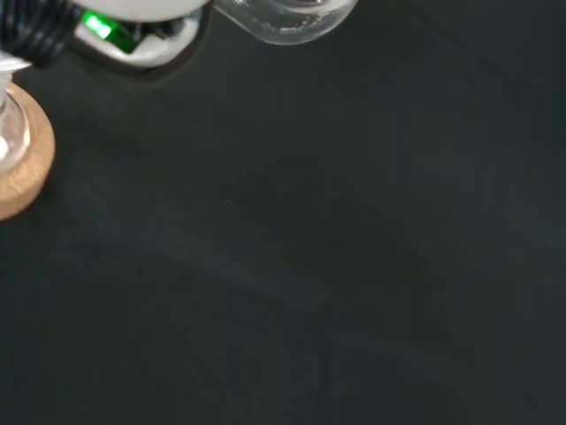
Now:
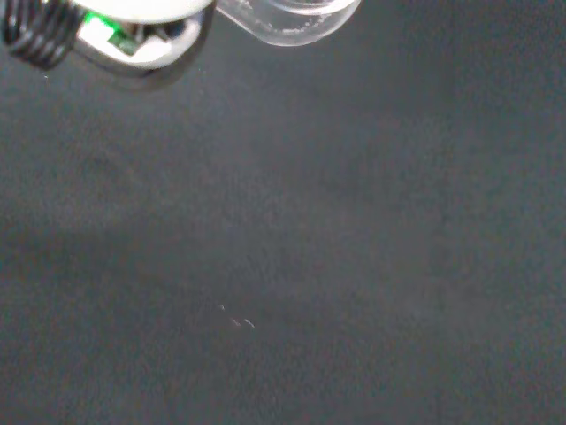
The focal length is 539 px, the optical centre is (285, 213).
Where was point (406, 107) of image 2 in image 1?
[325, 80]
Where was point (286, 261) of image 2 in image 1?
[253, 167]
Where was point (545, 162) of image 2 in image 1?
[403, 131]
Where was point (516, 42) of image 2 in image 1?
[394, 48]
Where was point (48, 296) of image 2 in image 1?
[110, 164]
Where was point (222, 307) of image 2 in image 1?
[215, 188]
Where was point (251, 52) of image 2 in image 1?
[229, 22]
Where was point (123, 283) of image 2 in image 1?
[156, 164]
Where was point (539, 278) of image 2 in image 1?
[394, 199]
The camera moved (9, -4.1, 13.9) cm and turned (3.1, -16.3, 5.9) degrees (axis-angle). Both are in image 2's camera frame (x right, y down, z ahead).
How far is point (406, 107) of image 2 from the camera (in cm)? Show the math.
Same point in image 1: (325, 80)
Lens distortion: small
With the camera's turn undone = (325, 80) rotated by (-3.1, 16.3, -5.9) degrees = (472, 92)
Shift in x = 472 - 406 = 66 px
Pixels from centre = 472 - 285 = 187 px
Depth = (focal length * move right - pixels from centre * move ahead) / shift = (539 * 9 - 187 * 13.9) / 66 = (4851 - 2599.3) / 66 = 2251.7 / 66 = 34.1 cm
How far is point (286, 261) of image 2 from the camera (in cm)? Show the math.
Same point in image 1: (253, 167)
Lens distortion: small
With the camera's turn undone = (253, 167) rotated by (-3.1, 16.3, -5.9) degrees = (405, 191)
Shift in x = 405 - 286 = 119 px
Pixels from centre = 405 - 285 = 120 px
Depth = (focal length * move right - pixels from centre * move ahead) / shift = (539 * 9 - 120 * 13.9) / 119 = (4851 - 1668) / 119 = 3183 / 119 = 26.7 cm
